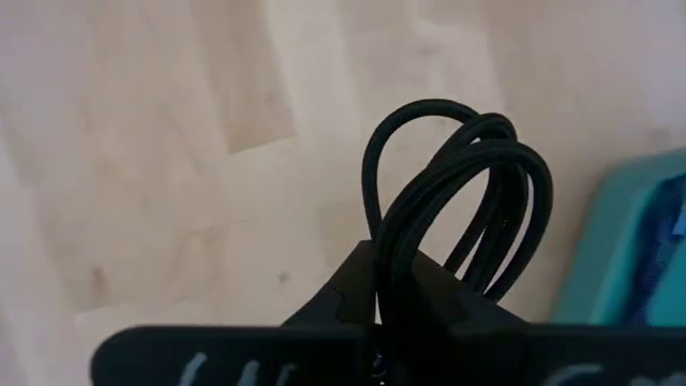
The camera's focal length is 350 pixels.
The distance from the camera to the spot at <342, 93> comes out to 232 millimeters.
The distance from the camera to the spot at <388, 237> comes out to 90 millimeters.
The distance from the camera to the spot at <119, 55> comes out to 229 millimeters.
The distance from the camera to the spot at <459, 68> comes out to 231 millimeters.
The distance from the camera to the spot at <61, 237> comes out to 238 millimeters.
